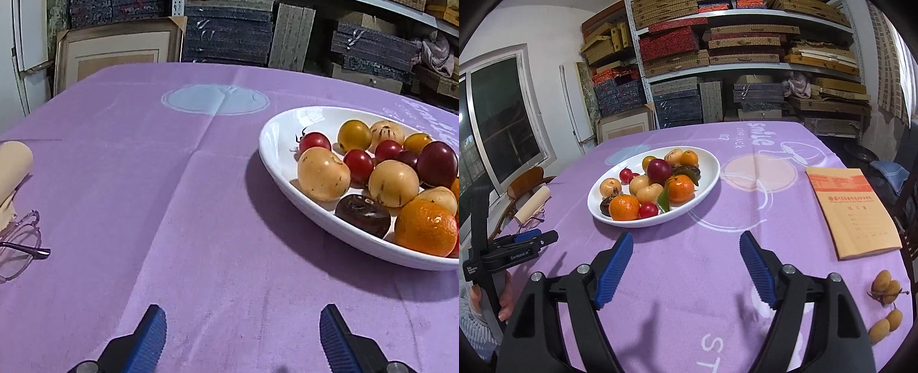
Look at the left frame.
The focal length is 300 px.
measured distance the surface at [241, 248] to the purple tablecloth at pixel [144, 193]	10.1 centimeters
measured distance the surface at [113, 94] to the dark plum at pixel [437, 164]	47.7 centimeters
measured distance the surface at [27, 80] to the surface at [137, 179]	134.9 centimeters
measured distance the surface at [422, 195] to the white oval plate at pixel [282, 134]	14.8 centimeters
